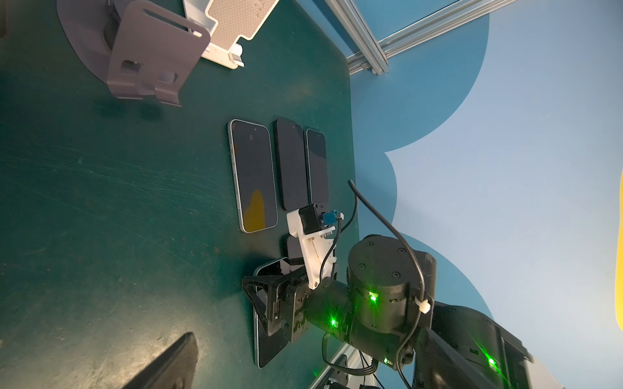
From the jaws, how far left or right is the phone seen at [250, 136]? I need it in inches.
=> Left 3.1 inches
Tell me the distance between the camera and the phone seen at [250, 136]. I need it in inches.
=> Roughly 12.5 inches
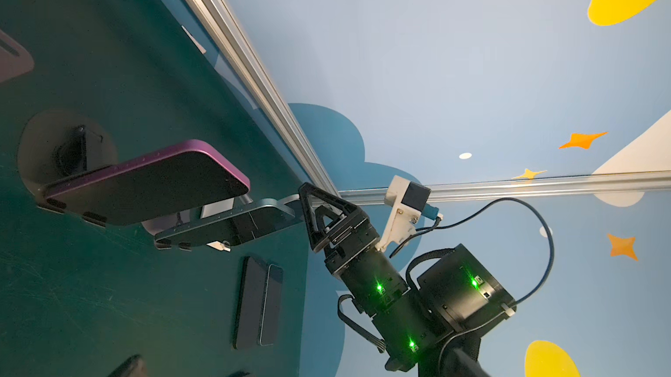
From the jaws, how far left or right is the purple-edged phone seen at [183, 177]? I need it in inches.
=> Left 3.0 inches
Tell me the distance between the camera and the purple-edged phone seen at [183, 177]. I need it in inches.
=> Roughly 8.0 inches
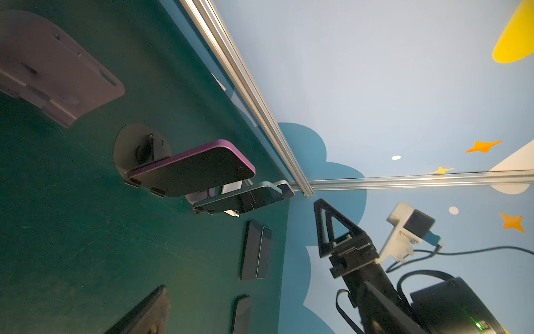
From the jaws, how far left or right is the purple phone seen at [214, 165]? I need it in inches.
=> Left 2.0 inches
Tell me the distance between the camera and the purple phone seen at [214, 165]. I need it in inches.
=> Roughly 8.0 inches
